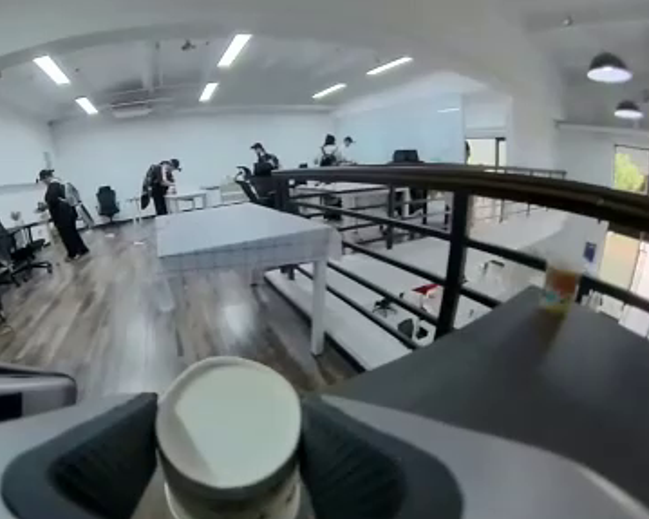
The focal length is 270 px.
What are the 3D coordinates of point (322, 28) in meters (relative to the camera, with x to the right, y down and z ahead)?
(0.120, -1.949, 2.001)

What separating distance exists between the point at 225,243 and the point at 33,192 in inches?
219.86

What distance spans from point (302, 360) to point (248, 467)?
1.549 metres

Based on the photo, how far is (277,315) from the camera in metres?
1.980

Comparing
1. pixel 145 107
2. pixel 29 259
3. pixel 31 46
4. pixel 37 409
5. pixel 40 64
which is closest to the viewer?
pixel 37 409

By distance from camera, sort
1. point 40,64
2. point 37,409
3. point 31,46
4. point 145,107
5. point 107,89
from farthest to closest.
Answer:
point 145,107 > point 107,89 > point 40,64 > point 31,46 > point 37,409

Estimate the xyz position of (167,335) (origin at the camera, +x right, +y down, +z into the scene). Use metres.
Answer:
(-1.047, 0.536, 1.618)

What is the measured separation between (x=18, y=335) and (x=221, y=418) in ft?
8.888

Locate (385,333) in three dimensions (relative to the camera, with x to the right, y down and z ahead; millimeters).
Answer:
(372, 429, 1653)

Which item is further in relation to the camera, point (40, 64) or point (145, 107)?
point (145, 107)

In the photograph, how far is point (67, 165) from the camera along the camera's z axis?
4.177 meters

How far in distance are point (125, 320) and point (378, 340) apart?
72.39 inches

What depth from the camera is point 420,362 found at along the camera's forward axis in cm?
43.8

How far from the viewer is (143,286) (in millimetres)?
2311

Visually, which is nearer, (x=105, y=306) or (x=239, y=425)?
(x=239, y=425)

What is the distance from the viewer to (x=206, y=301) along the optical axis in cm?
212.1

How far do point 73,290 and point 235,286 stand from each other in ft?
6.214

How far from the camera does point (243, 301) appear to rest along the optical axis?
215.8cm

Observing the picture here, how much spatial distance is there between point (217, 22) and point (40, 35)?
1232mm

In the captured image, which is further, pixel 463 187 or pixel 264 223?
pixel 264 223

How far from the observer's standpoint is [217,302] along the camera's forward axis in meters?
2.113

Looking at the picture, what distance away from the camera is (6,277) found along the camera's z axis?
209.3 centimetres

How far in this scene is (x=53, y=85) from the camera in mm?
2806
